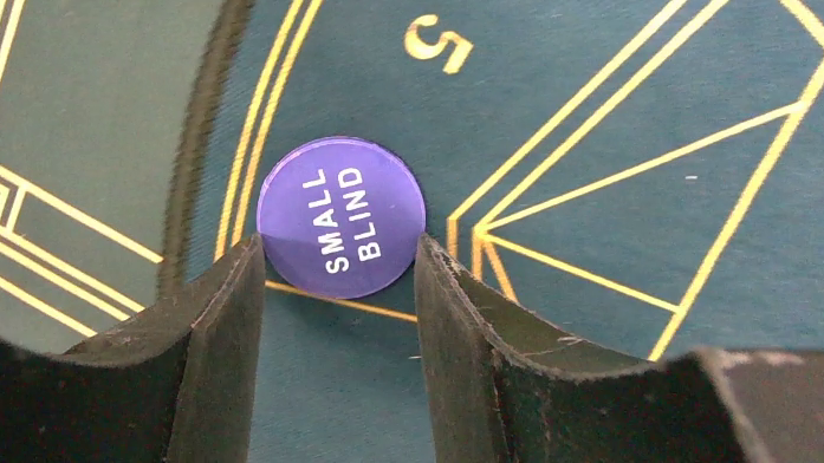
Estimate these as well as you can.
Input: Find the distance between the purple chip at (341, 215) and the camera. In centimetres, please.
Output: 14.5
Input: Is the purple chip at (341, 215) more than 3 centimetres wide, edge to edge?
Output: Yes.
